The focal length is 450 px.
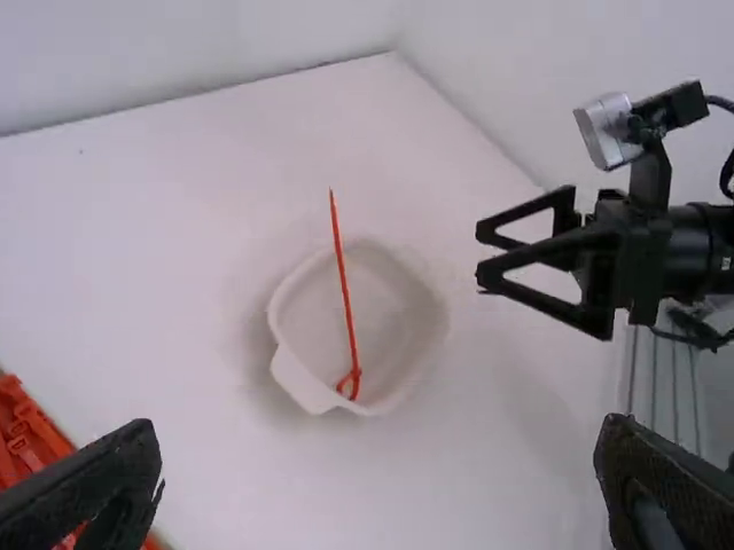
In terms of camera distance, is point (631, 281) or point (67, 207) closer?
point (631, 281)

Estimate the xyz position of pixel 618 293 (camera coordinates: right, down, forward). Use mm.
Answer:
(134, 8, 246)

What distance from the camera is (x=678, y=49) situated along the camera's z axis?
68.5 cm

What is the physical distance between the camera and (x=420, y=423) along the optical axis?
0.424m

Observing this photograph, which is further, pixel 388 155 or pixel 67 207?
pixel 388 155

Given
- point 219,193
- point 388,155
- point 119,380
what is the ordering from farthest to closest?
point 388,155 → point 219,193 → point 119,380

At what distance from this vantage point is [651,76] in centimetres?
71.7

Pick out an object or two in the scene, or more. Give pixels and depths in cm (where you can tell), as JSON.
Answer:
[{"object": "tie", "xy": [344, 287]}, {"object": "dish", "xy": [396, 325], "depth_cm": 47.4}]

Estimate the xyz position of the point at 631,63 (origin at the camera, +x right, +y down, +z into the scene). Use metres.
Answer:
(0.415, -0.352, 0.723)

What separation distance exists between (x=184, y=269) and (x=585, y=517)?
466 millimetres

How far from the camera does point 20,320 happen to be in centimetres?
30.4

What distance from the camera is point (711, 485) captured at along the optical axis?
2.52 inches

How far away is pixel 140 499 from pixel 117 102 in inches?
19.44

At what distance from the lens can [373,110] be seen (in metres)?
0.721

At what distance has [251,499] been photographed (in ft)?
1.034

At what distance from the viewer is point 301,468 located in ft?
1.132

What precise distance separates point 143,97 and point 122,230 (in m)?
0.191

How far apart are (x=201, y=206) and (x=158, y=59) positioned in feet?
0.560
